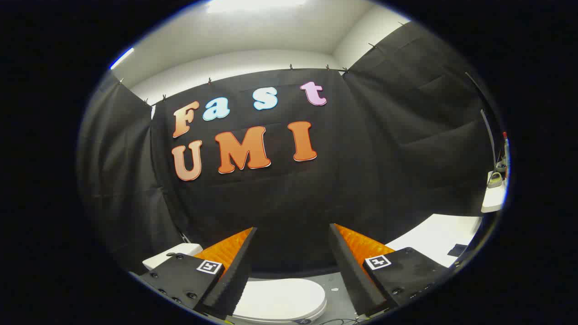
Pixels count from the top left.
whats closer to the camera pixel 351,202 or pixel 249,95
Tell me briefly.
Looks like pixel 351,202.
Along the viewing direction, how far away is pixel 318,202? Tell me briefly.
Close to 99.1 cm.
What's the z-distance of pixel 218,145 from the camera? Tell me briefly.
About 104.0 cm.
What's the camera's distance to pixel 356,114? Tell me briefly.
110.7 cm, roughly.
